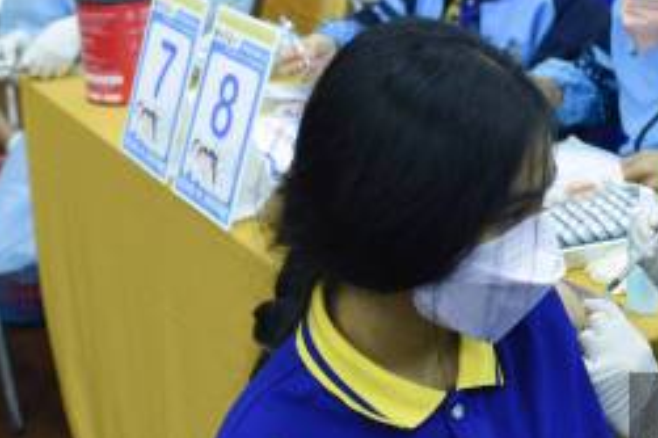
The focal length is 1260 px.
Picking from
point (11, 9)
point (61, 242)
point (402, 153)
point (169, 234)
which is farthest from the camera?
point (11, 9)

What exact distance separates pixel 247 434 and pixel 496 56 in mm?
369

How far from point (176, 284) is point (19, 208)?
0.98m

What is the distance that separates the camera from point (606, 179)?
5.88 feet

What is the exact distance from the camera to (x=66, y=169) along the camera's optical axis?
7.93 feet

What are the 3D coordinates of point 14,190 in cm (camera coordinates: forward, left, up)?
(281, 67, 6)

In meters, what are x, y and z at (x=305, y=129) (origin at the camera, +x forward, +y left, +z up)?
(1.00, 0.02, 0.07)

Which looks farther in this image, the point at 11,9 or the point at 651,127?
the point at 11,9

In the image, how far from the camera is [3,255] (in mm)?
2829

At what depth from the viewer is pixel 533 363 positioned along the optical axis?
3.81 feet

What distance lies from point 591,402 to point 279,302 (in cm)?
32

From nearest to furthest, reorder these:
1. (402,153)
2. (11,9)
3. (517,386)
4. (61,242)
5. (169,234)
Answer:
1. (402,153)
2. (517,386)
3. (169,234)
4. (61,242)
5. (11,9)

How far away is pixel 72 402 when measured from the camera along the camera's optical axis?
2.66 m

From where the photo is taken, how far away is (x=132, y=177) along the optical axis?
207cm

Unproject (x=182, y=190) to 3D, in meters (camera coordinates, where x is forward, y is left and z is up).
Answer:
(1.87, 0.21, 0.04)

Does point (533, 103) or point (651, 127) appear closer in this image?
point (533, 103)

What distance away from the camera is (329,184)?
983mm

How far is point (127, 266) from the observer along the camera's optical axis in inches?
85.1

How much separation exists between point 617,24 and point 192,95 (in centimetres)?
71

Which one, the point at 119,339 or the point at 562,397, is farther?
the point at 119,339

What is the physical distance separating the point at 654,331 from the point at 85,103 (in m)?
1.29

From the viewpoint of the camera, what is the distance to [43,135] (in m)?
2.56

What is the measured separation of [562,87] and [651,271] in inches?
36.3
